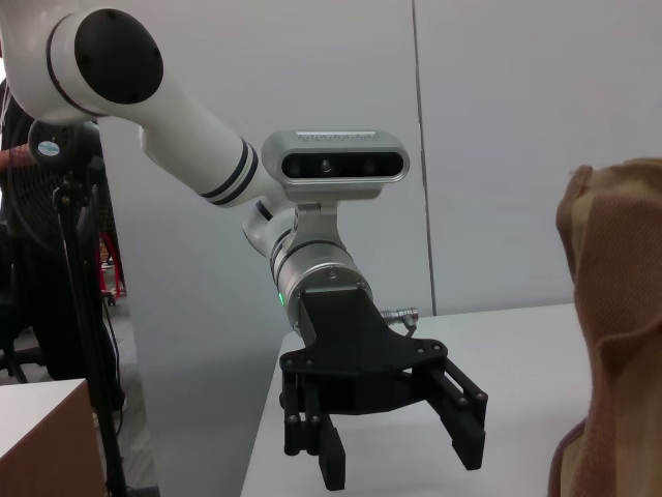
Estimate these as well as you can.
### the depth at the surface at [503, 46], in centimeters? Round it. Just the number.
78

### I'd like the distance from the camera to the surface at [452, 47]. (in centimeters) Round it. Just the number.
77

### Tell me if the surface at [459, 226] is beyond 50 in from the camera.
No

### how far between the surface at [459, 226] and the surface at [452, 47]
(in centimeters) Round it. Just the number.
22

